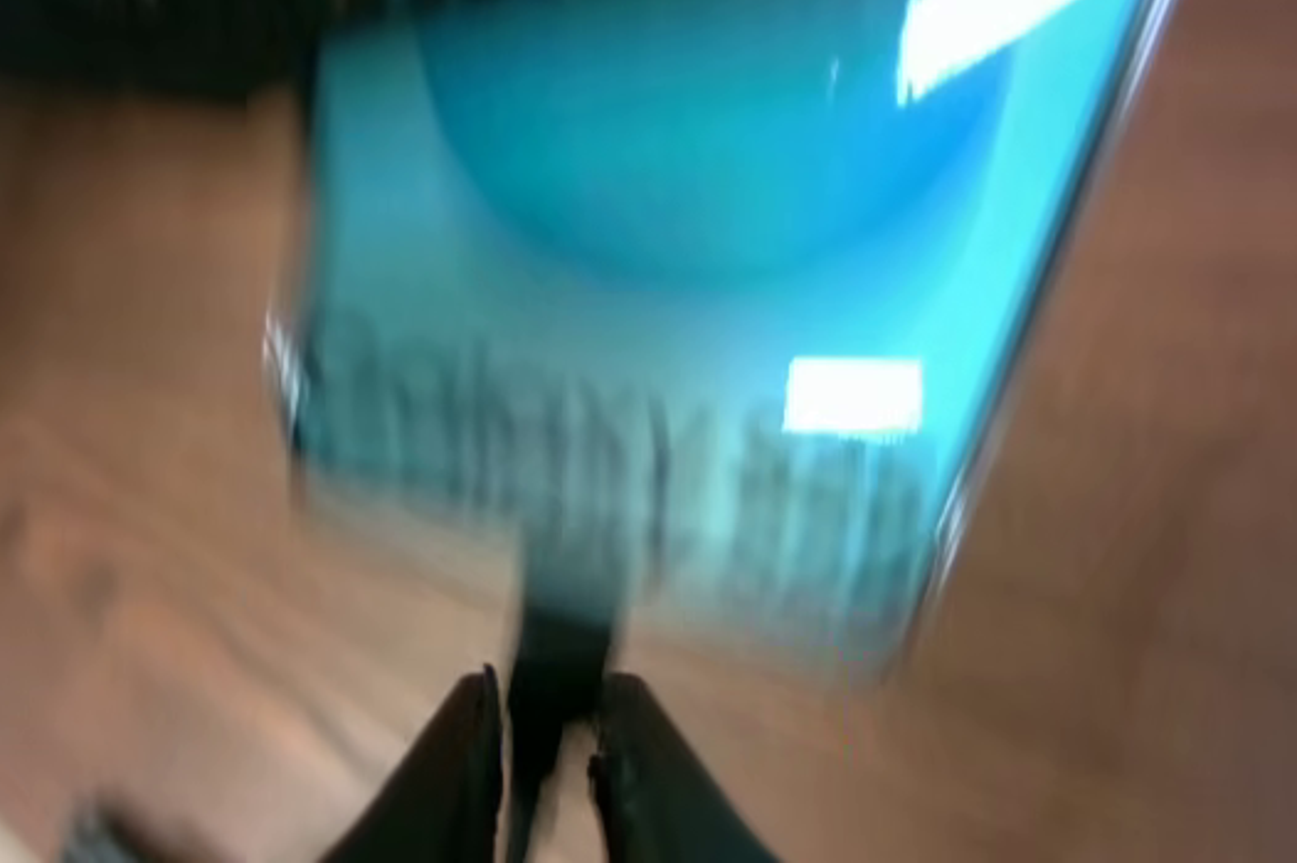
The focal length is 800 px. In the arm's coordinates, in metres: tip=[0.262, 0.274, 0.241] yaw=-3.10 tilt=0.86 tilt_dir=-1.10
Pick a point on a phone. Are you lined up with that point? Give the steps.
Phone: at (701, 188)
Spot straight below the gripper: (552, 711)
Offset right in the image: about 0.030 m
Offset up in the image: about 0.045 m
Image right, in the arm's axes = (cos(yaw), sin(yaw)) = (cos(-3.10), sin(-3.10)) = (-0.999, -0.042)
Image up, in the arm's axes = (-sin(yaw), cos(yaw)) = (0.042, -0.999)
Move = offset right * image right + offset up * image up = 0.030 * (-0.999, -0.042) + 0.045 * (0.042, -0.999) = (-0.028, -0.046) m
Goal = tip + move = (0.262, 0.274) + (-0.028, -0.046) = (0.234, 0.228) m
Length of the move = sqrt((-0.028)^2 + (-0.046)^2) = 0.054 m
Lined up (within 0.02 m)? 0.054 >= 0.02, so no
